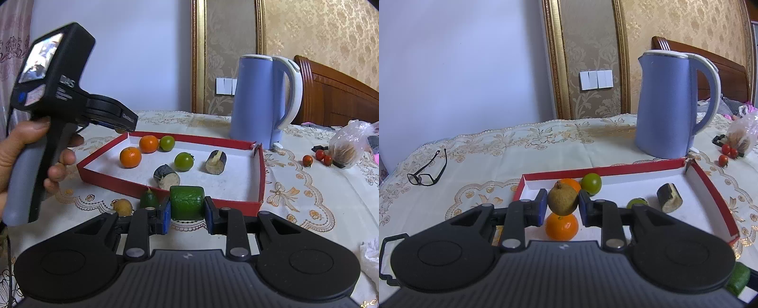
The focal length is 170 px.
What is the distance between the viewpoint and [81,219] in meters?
0.213

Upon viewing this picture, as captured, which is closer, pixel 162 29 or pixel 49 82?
pixel 49 82

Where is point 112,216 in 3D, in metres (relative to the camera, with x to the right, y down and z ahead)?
(-0.039, 0.031, 0.083)

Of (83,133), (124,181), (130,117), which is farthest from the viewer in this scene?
(83,133)

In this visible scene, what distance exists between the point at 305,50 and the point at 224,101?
68.2cm

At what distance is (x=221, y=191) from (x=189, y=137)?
0.164m

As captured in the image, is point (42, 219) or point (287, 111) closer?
point (42, 219)

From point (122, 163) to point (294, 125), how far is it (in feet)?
2.113

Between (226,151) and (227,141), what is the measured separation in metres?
0.023

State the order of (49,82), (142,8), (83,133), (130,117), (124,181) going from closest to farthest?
(49,82) → (130,117) → (124,181) → (83,133) → (142,8)

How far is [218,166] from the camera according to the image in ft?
1.001

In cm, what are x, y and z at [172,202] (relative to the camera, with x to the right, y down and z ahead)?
(-1.1, 3.3, 12.9)

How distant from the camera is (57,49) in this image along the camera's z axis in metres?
0.090

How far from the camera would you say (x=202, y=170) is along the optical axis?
0.330 m

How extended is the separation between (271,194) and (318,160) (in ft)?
0.737

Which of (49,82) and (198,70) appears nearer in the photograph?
(49,82)

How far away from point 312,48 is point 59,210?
1422 millimetres

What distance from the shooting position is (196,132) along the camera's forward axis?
50.9cm

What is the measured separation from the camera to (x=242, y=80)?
392mm

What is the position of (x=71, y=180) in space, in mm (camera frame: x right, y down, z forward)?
(-229, 44, 296)

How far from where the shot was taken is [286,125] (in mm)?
361

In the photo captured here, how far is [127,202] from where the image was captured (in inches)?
8.87

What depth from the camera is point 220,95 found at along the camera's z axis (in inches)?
35.89
